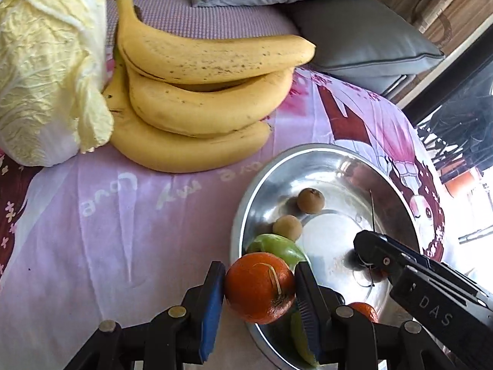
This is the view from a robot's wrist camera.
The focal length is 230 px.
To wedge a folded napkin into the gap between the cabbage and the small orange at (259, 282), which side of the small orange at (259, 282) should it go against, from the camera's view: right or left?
Left

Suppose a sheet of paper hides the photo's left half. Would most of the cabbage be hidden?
Yes

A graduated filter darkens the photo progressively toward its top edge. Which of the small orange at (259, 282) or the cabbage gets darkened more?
The cabbage

